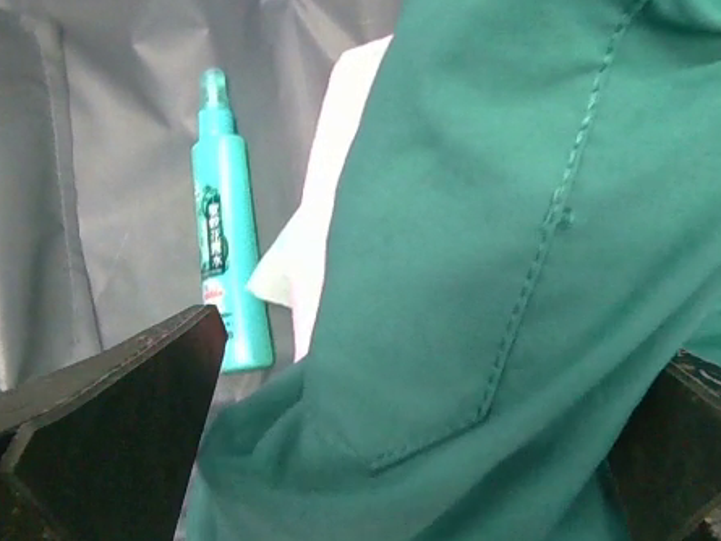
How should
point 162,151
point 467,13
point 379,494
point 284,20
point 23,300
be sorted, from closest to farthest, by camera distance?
point 467,13, point 379,494, point 23,300, point 284,20, point 162,151

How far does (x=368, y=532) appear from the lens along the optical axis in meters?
0.114

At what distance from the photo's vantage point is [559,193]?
3.46 inches

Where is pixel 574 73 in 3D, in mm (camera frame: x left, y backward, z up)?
(-31, -87, 28)

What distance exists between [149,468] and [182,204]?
0.270m

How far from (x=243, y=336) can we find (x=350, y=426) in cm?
23.5

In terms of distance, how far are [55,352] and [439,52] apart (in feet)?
0.941

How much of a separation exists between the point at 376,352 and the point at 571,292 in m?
0.033

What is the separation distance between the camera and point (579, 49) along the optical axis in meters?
0.085

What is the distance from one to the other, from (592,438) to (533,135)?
52mm

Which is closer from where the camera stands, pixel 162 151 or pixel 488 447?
pixel 488 447

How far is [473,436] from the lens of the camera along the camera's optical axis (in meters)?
0.104

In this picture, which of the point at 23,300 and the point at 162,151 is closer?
the point at 23,300

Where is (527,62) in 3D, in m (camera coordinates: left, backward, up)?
(-0.024, -0.088, 0.030)

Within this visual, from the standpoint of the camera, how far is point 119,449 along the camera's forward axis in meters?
0.103

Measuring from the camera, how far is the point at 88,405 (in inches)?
3.69

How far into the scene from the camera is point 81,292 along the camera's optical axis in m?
0.336

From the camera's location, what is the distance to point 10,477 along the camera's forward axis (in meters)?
0.076

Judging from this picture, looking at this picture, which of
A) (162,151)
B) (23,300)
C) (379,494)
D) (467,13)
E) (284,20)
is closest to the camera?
(467,13)

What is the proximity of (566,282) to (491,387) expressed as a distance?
2.1 cm

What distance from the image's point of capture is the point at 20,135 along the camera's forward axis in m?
0.330

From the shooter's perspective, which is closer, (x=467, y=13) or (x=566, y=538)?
(x=467, y=13)

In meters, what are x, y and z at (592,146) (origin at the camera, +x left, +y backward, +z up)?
(-0.033, -0.087, 0.018)
